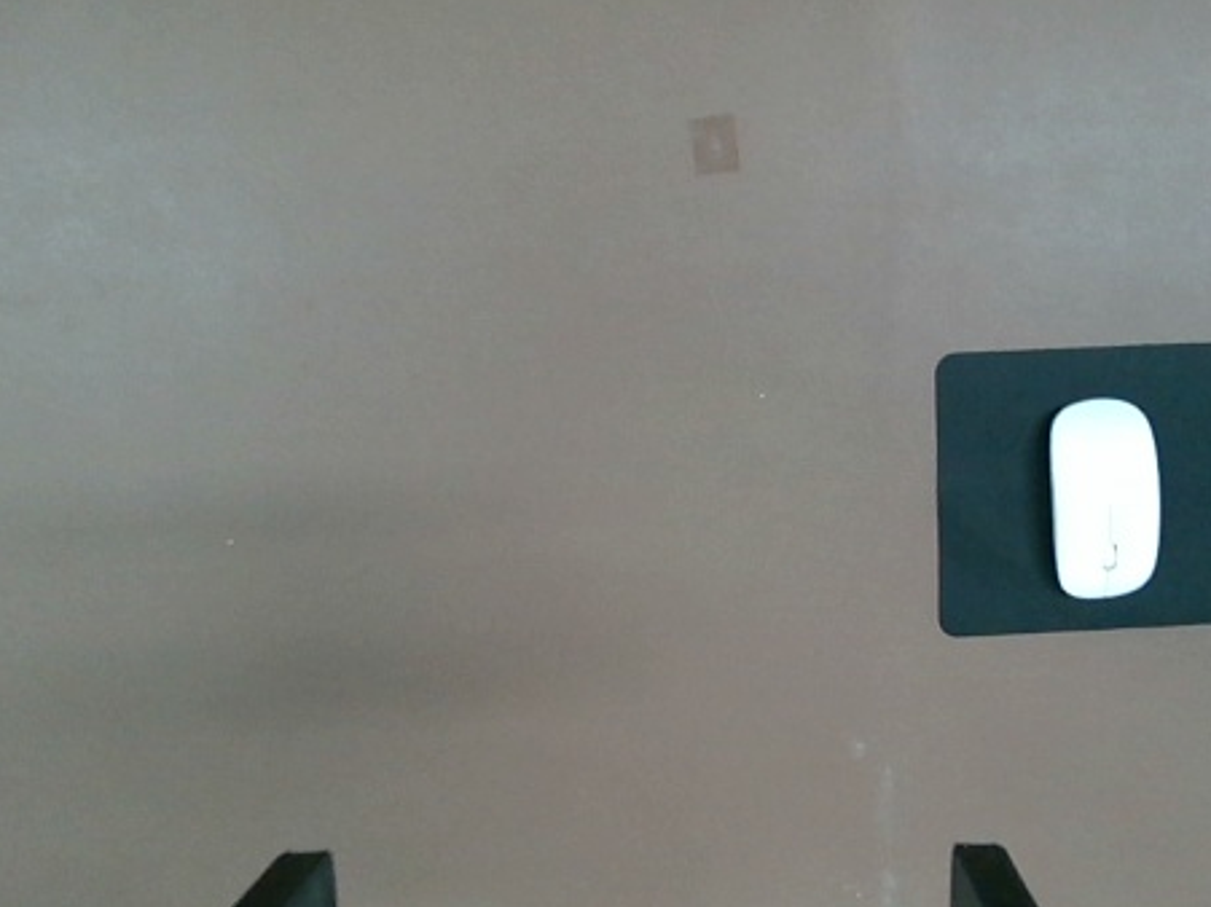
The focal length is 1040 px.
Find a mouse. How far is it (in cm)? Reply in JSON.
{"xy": [1104, 500], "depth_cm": 57.0}
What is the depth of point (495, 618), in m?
0.59
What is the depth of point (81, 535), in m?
0.58
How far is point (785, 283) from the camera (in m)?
0.56
